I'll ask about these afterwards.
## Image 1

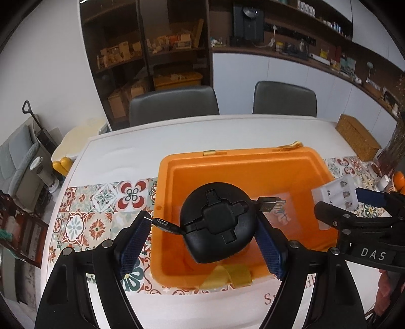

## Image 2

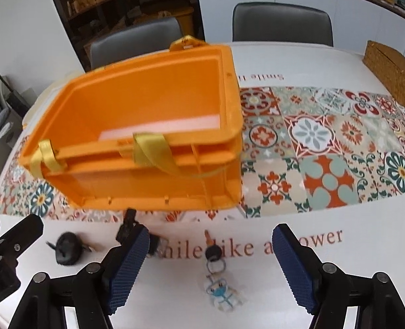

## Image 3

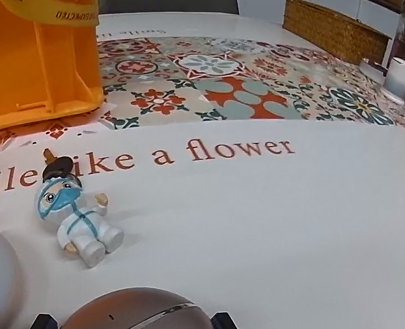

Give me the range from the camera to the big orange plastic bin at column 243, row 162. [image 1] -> 25.4 cm.
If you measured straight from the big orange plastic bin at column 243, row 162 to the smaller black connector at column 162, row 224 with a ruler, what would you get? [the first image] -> 19.2 cm.
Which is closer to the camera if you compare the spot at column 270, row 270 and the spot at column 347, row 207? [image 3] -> The spot at column 270, row 270.
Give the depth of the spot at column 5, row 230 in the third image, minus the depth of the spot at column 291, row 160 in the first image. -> -11.3 cm.
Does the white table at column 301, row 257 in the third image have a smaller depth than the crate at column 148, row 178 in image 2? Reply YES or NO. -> YES.
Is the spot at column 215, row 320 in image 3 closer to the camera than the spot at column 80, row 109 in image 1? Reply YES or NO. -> YES.
